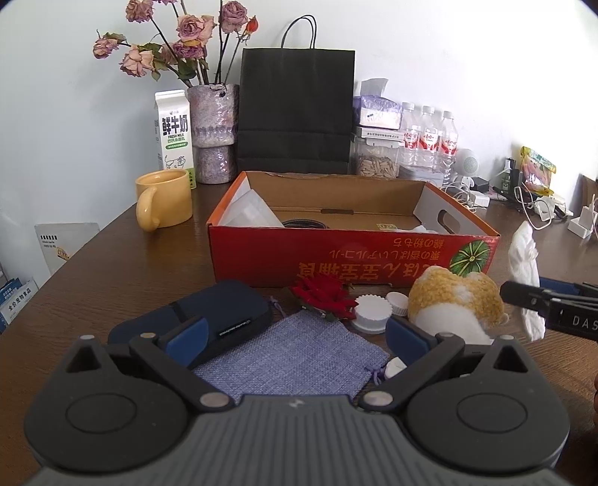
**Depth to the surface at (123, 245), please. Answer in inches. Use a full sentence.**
The camera sees the surface at (123, 245) at a depth of 14.4 inches.

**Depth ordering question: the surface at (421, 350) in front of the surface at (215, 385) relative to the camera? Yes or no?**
Yes

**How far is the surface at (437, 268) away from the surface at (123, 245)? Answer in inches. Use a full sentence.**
Between the surface at (437, 268) and the surface at (123, 245), the distance is 16.2 inches.

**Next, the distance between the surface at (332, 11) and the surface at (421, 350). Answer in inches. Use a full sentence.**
The Euclidean distance from the surface at (332, 11) to the surface at (421, 350) measures 30.4 inches.

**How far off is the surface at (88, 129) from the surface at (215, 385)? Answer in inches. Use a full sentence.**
A string stretched from the surface at (215, 385) to the surface at (88, 129) would measure 35.5 inches.

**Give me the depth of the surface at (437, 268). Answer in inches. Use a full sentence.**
The camera is separated from the surface at (437, 268) by 8.9 inches.

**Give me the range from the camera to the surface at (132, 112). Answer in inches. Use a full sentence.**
By my estimate, the surface at (132, 112) is 25.0 inches from the camera.

